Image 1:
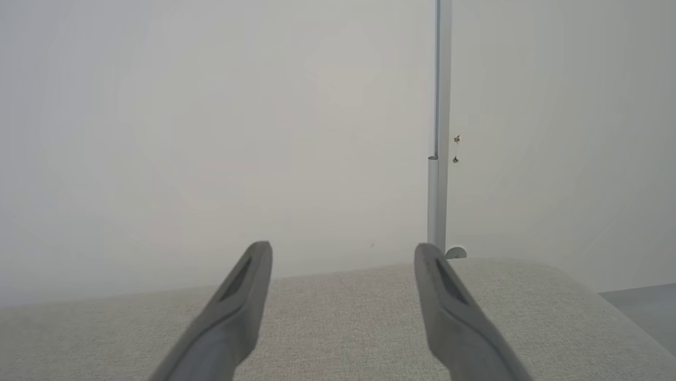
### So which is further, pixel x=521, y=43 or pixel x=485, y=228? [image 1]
Pixel x=485, y=228, it's more distant.

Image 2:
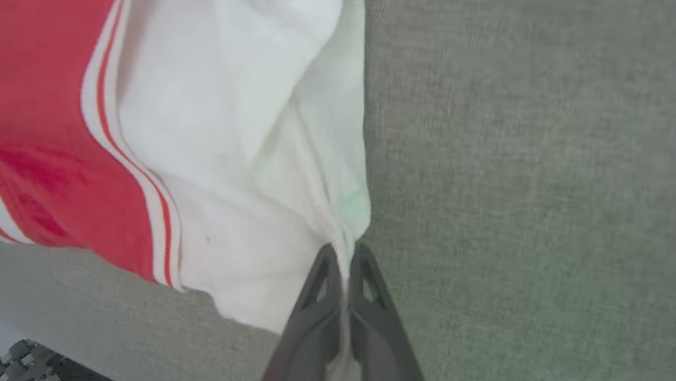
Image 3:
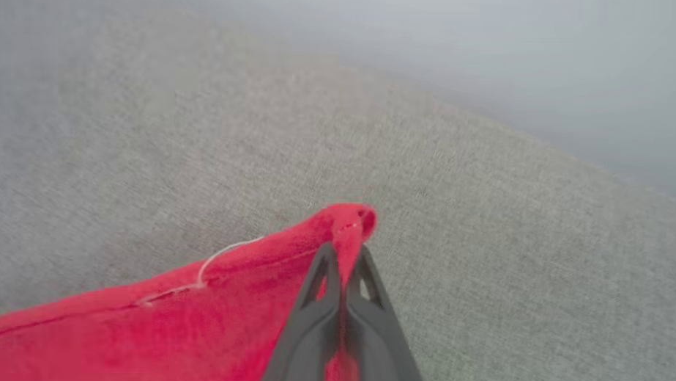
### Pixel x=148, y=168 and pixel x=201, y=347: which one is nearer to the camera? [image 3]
The nearer one is pixel x=201, y=347.

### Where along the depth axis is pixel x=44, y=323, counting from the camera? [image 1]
Its depth is about 404 millimeters.

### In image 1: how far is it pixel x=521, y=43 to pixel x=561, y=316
436 millimeters or so.

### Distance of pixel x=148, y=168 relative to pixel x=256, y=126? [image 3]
Straight line: 61 millimeters.

